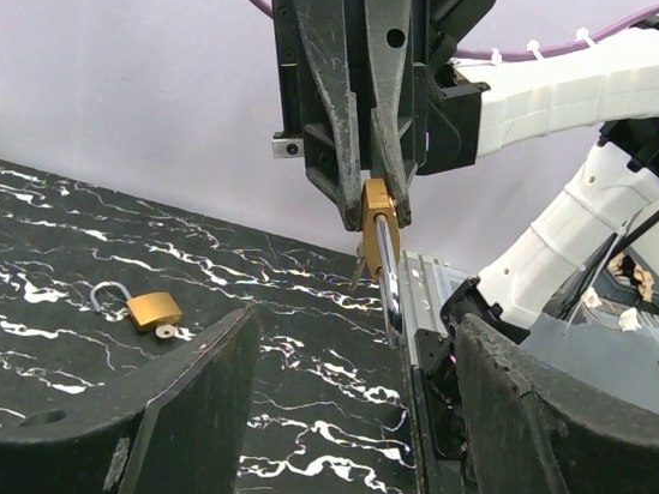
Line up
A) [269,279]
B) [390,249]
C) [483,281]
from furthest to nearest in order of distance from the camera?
[269,279] → [483,281] → [390,249]

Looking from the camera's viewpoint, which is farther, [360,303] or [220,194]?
[220,194]

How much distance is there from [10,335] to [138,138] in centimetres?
34.2

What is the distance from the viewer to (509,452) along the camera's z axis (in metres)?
0.09

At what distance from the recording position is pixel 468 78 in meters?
0.36

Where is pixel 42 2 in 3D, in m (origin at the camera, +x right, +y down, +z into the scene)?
(-0.353, -0.301, 0.664)

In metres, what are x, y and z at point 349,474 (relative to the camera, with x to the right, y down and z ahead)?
(0.020, 0.217, 0.489)

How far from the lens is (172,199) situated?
784 mm

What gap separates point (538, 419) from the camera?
0.08 meters

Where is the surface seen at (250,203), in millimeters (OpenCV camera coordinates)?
(-119, -66, 798)

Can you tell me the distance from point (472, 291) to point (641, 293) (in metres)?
2.44

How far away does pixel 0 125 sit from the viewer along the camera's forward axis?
74.9 cm

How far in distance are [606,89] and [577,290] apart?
544mm

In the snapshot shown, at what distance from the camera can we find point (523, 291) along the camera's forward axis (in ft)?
1.66

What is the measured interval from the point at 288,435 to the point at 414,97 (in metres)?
0.37

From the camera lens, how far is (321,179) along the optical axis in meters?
0.24

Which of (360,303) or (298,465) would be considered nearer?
(298,465)

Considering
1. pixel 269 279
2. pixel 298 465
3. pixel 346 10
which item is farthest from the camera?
pixel 269 279

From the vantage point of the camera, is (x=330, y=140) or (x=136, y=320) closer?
(x=330, y=140)

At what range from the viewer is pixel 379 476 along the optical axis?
19.54 inches

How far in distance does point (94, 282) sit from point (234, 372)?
0.53m

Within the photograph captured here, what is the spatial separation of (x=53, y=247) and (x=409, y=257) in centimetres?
50.9

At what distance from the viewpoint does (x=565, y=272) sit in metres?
0.50
